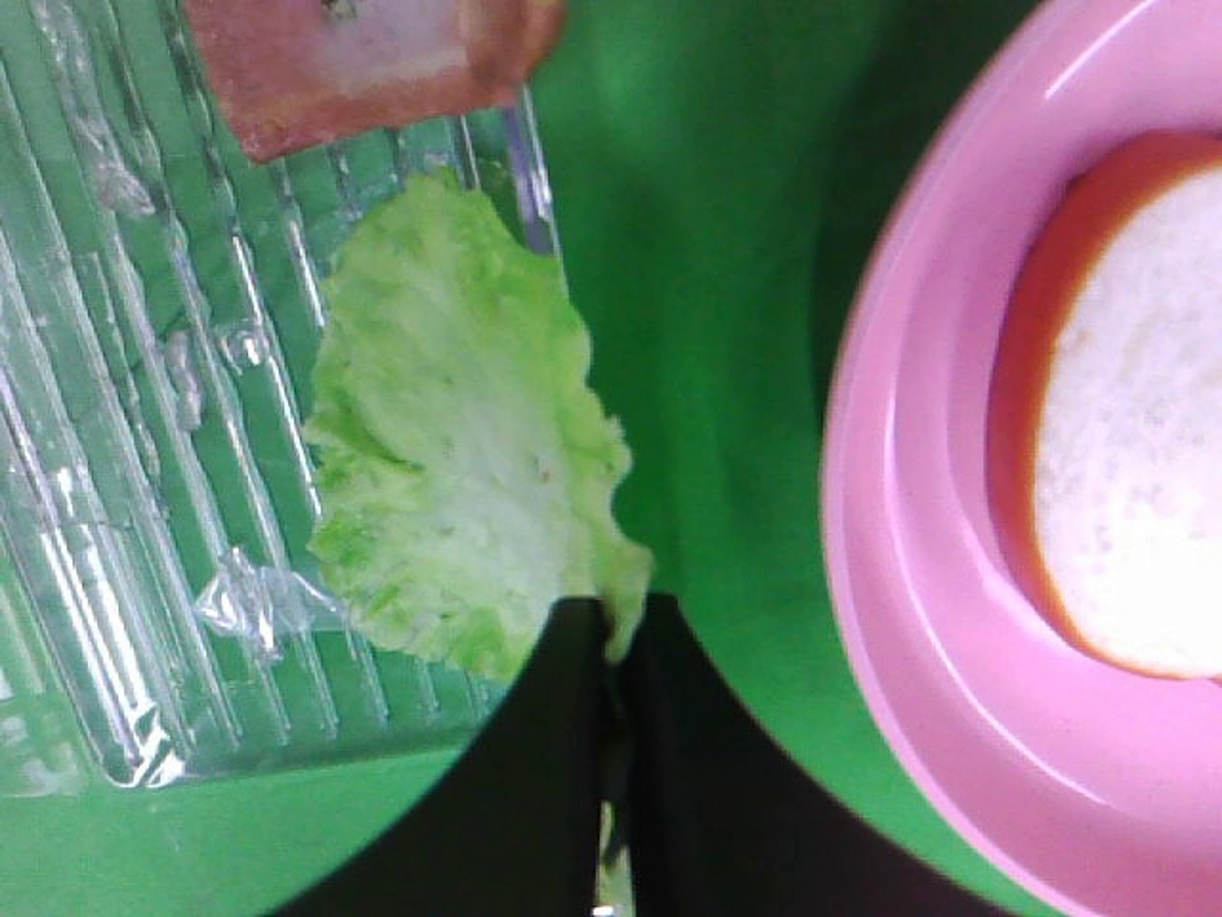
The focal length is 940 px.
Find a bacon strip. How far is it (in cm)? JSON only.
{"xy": [365, 58], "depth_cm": 15.9}
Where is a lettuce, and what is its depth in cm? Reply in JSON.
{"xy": [449, 440], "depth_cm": 16.3}
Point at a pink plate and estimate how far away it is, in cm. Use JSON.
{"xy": [917, 633], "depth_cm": 17.7}
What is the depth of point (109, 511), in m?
0.190
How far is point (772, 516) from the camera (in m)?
0.187
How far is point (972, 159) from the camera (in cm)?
14.3
